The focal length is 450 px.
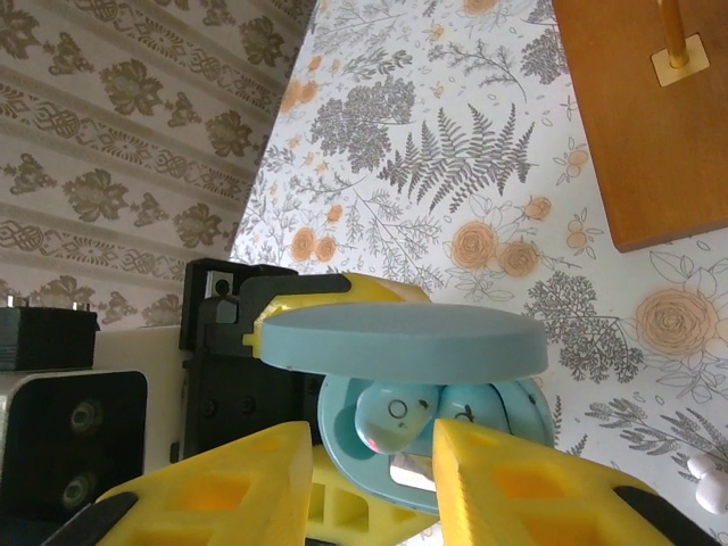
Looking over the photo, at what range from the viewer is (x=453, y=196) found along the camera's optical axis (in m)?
0.383

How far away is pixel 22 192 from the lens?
1.646ft

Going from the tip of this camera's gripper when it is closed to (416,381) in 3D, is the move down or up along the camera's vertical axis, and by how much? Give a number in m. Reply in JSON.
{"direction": "up", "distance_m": 0.018}

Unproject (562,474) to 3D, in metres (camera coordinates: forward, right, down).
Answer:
(0.067, 0.030, 0.031)

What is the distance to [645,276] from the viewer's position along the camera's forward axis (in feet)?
0.901

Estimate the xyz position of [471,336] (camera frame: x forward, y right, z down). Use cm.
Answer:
(7.1, 1.7, 1.0)

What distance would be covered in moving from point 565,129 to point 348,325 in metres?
0.313

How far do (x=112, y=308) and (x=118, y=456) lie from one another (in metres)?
0.560

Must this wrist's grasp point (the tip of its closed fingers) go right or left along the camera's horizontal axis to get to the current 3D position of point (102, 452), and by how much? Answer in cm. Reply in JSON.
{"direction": "left", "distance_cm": 7.0}

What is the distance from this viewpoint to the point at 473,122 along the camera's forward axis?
38.4 centimetres

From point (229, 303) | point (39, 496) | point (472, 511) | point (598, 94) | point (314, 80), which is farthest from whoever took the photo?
point (314, 80)

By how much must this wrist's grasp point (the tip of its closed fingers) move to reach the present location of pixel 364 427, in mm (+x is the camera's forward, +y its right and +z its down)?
(8, -2, 0)

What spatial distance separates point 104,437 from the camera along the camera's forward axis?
0.114 m

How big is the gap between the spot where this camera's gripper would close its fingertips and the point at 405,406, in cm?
1.0

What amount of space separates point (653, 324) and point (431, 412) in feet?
0.764

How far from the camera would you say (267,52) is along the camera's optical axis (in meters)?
0.652

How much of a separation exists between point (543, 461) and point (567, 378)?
0.817 ft

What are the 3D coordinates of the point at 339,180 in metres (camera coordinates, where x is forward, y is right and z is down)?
(0.487, -0.030, -0.101)

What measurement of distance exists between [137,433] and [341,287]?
7.1 centimetres

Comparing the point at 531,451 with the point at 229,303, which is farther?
the point at 229,303

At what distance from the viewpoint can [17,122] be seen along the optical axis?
1.584 feet

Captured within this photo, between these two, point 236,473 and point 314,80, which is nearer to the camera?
point 236,473

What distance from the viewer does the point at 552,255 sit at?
1.039 feet

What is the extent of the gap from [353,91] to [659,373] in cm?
40.5

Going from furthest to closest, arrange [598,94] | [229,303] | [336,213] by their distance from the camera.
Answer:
[336,213] > [598,94] > [229,303]

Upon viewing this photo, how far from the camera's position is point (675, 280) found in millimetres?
264

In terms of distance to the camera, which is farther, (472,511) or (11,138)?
(11,138)
